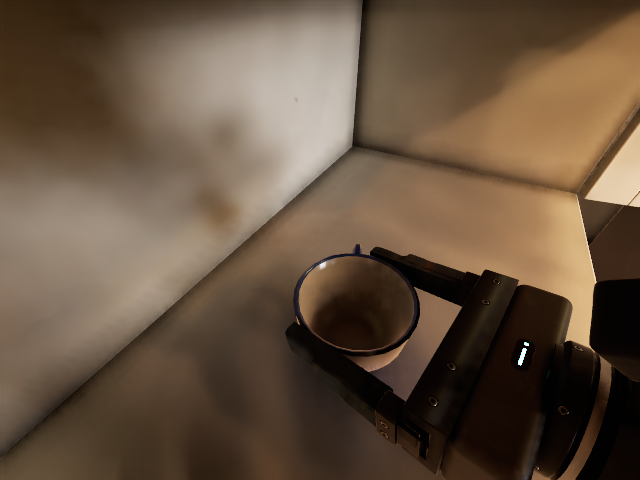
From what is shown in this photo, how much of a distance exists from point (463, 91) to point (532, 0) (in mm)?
119

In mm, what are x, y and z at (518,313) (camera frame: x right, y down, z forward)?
(109, 41, 155)

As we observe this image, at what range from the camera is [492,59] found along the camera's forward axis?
1.322 ft

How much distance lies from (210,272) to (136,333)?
0.300 feet

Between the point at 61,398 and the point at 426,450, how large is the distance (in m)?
0.272

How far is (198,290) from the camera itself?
0.306 meters

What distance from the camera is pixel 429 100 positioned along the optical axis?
47.2 cm

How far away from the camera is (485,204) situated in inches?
16.74

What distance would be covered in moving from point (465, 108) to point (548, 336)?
424mm

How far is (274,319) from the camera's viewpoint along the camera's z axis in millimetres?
279

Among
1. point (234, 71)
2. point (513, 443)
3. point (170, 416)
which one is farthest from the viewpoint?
point (234, 71)

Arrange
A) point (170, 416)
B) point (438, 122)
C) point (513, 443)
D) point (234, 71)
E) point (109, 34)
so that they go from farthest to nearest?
point (438, 122)
point (234, 71)
point (170, 416)
point (109, 34)
point (513, 443)

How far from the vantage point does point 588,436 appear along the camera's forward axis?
0.108 metres

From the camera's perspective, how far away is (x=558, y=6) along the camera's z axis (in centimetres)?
34.5

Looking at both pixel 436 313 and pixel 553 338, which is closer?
pixel 553 338

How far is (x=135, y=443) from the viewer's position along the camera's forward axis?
203mm

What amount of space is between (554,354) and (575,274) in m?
0.264

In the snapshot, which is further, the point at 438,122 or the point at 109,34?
the point at 438,122

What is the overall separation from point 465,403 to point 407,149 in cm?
49.3

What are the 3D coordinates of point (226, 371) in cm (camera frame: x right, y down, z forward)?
(-8.0, 11.3, 24.1)

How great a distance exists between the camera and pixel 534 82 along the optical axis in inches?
15.57

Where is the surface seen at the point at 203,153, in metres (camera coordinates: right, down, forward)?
(-0.110, -0.082, 0.267)
